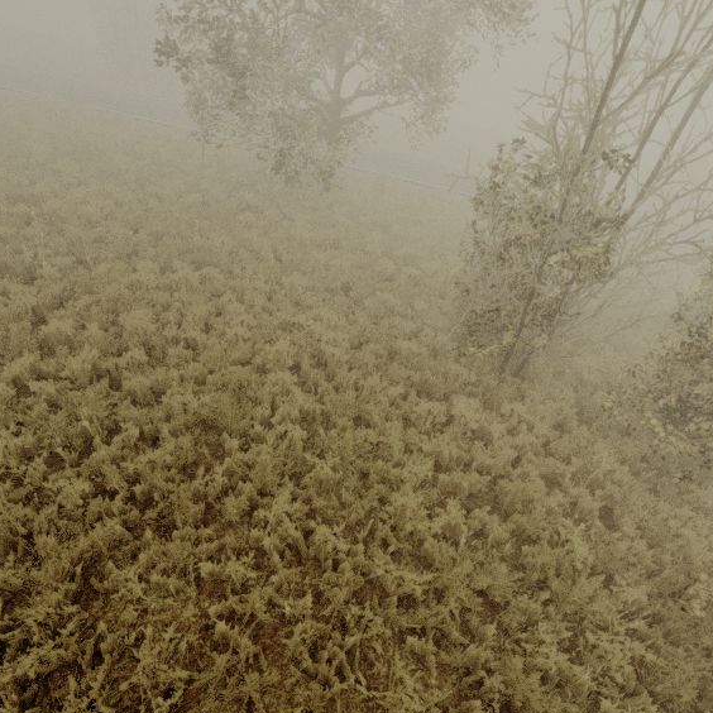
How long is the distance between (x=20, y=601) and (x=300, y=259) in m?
8.39

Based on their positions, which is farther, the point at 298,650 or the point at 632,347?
the point at 632,347

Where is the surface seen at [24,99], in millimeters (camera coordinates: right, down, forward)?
(-17582, -13630, 20559)

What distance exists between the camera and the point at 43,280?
810 centimetres

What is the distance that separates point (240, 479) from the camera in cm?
546

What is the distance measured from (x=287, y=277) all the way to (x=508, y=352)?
541cm

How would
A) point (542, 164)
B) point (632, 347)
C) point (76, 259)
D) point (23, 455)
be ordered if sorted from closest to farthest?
point (23, 455) < point (542, 164) < point (76, 259) < point (632, 347)

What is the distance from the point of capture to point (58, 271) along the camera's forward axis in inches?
332

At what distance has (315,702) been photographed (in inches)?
150

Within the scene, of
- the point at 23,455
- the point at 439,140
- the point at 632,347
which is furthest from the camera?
the point at 439,140

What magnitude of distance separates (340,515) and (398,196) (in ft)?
52.7

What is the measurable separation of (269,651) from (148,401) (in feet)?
13.2

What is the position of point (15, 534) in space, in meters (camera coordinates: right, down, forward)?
(-3.70, 1.93, 4.24)

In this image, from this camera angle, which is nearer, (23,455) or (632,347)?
(23,455)

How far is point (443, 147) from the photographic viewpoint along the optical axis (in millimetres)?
32229

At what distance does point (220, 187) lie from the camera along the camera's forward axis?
13.9 m

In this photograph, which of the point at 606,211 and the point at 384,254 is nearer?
the point at 606,211

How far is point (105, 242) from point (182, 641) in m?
8.89

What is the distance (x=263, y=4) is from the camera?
11.0 meters

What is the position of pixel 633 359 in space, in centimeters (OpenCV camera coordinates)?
(668, 7, 1009)

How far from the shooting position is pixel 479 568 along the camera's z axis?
4.84m

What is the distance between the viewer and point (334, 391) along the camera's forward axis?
6.93 meters
